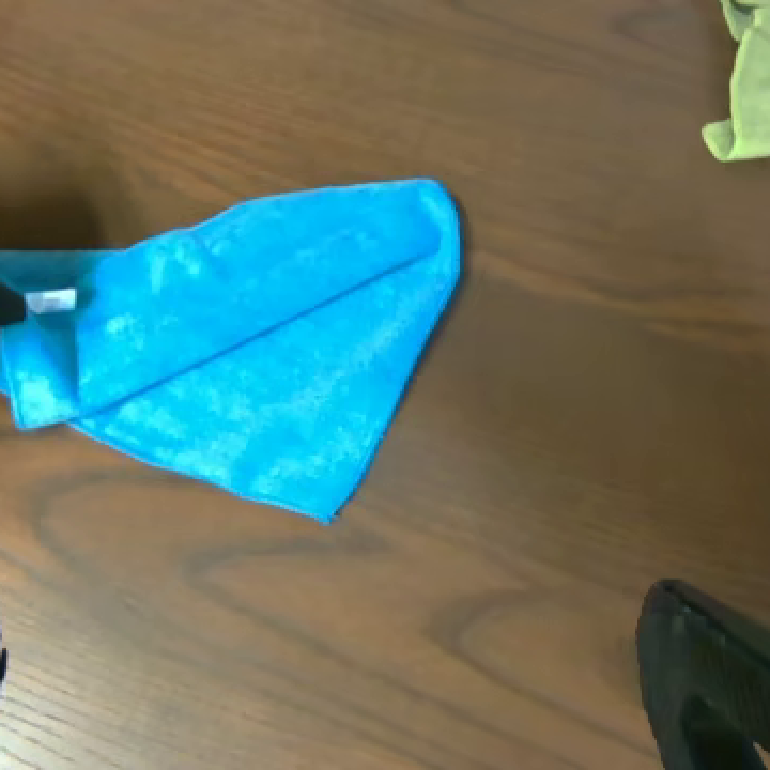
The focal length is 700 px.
The approach depth from the fingertips to the blue cloth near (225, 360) is about 31.1 centimeters.
To bring the tool in line with the blue cloth, nudge it left.
